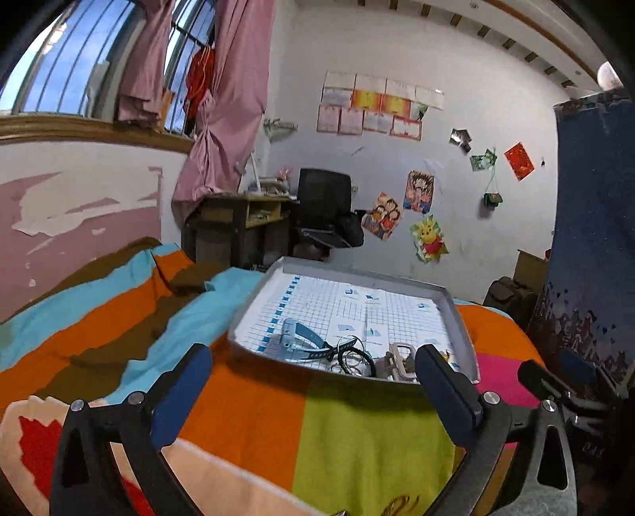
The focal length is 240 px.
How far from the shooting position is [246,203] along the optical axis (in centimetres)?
105.3

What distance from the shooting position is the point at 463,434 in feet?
0.190

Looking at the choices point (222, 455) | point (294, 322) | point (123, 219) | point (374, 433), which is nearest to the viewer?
point (222, 455)

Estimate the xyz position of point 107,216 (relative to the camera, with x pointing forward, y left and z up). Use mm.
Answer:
(636, 756, 221)

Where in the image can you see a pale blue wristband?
(300, 337)

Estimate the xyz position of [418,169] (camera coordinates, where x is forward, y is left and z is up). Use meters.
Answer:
(1.862, -0.923, 0.943)

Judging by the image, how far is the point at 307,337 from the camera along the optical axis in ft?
1.037

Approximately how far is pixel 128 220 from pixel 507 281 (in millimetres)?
2050

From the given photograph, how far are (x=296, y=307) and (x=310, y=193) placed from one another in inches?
62.89

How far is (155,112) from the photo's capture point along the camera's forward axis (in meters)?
0.645

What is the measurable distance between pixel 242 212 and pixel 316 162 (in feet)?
4.066

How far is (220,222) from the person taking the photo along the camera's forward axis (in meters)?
1.080

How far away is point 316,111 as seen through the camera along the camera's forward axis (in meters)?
1.860

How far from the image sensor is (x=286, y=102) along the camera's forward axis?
6.129 ft

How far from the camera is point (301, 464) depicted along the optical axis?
20.6 cm

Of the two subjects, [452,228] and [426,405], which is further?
[452,228]

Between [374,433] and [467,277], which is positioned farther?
[467,277]

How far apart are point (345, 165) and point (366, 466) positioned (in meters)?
2.133
